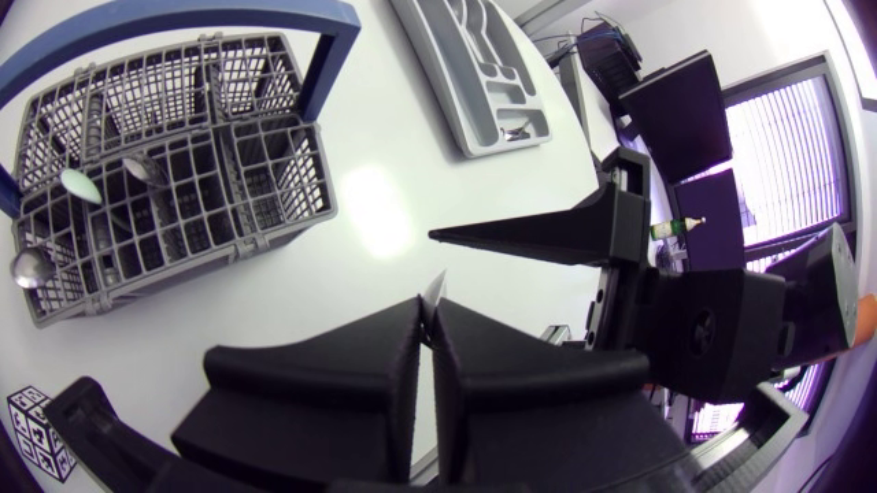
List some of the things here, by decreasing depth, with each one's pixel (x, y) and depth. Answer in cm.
- plastic bottle: [669, 229]; 112.0 cm
- gray cutlery tray: [489, 99]; 45.6 cm

